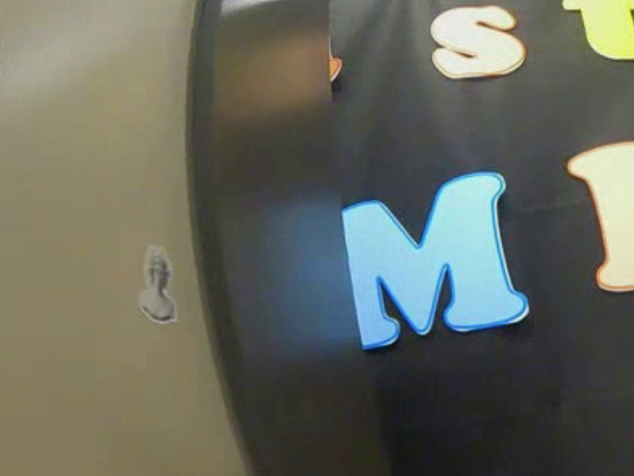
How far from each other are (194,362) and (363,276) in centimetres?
60.4

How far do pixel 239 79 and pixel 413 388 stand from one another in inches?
24.69

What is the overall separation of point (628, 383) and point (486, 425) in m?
0.25

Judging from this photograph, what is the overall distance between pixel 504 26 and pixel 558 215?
0.57 m

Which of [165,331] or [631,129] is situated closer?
[165,331]

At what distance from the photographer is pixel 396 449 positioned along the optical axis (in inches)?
30.86

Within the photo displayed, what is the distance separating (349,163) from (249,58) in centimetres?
60.5

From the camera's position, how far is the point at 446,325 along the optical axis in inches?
32.46

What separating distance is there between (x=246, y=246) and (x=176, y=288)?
0.08 meters

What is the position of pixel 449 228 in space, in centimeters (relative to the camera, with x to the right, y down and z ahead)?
(22.5, -2.1, 86.8)

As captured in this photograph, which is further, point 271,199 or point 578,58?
point 578,58

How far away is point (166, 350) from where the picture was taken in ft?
0.96

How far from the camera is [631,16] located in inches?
37.05

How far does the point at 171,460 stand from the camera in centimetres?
25.9

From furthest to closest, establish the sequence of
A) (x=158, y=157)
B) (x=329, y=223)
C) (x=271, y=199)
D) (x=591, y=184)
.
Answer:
(x=591, y=184) → (x=329, y=223) → (x=271, y=199) → (x=158, y=157)

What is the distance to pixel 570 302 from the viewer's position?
762mm

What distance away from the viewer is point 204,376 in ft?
1.04

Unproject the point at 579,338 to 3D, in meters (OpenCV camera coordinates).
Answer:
(0.423, 0.177, 0.736)

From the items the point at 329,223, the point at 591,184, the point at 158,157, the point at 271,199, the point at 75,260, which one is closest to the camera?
the point at 75,260

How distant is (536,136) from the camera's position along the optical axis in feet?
2.96

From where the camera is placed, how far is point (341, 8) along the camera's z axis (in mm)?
1256

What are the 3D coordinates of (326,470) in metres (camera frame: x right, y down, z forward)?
(-0.002, 0.227, 0.413)

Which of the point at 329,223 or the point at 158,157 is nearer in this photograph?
the point at 158,157
